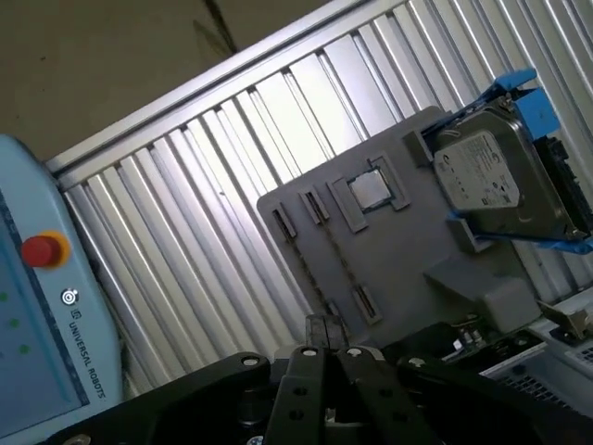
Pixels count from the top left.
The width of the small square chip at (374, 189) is 32 millimetres.
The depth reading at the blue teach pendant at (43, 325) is 355 millimetres.
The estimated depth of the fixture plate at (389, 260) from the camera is 367 millimetres.
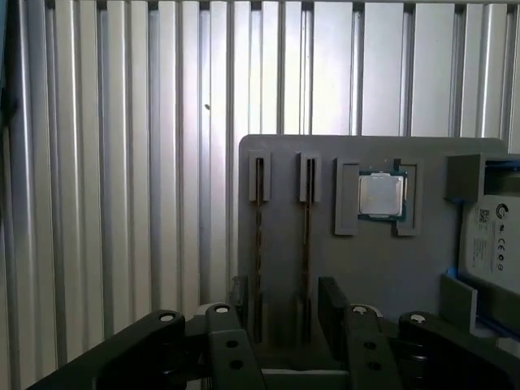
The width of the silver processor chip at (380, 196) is 31 millimetres.
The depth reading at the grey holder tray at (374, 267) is 251 millimetres.
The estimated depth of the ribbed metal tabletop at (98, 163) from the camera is 255 millimetres.
